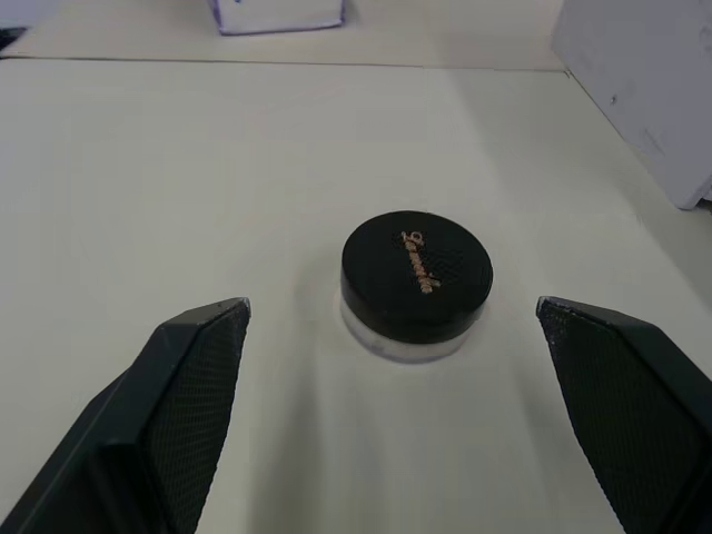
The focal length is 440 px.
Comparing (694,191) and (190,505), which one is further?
(694,191)

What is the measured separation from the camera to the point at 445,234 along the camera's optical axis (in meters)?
0.161

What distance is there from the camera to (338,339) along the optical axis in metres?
0.160

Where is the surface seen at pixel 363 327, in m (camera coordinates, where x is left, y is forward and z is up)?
(-0.002, 0.148, -0.021)

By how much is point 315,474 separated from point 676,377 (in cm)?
10.1

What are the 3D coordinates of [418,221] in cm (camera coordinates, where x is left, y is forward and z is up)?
(-2.3, 16.4, 1.6)

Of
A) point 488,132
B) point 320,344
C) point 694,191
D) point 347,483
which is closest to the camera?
point 347,483

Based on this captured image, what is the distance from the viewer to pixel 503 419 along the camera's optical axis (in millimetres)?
142

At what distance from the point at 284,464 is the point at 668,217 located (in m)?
0.217

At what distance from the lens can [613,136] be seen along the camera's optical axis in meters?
0.273

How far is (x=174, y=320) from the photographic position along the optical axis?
0.077m

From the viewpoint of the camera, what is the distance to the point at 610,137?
0.273 metres

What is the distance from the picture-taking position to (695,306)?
0.588 feet

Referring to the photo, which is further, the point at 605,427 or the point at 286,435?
the point at 286,435

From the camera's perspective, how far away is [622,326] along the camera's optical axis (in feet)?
0.244

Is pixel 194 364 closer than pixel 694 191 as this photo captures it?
Yes

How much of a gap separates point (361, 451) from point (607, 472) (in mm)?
77

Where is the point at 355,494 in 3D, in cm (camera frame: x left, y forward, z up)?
(0.1, 12.7, -6.7)

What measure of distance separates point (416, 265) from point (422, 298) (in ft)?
0.046

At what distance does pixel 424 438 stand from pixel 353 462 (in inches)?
0.93

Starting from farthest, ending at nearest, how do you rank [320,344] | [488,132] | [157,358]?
[488,132] > [320,344] > [157,358]

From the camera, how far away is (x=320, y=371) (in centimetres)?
15.2

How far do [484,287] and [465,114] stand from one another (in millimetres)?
174
